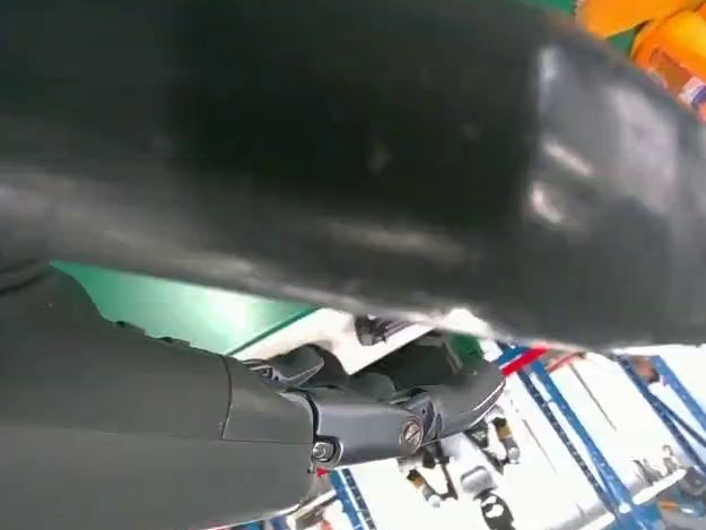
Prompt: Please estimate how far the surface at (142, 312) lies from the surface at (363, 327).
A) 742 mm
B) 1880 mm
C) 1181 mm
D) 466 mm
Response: D

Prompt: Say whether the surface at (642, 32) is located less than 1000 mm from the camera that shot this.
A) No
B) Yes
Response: B

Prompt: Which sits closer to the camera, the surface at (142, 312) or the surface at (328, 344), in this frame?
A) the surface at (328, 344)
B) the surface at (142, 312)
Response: B

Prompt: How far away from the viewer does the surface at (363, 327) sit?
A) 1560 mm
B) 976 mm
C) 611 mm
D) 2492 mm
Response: B

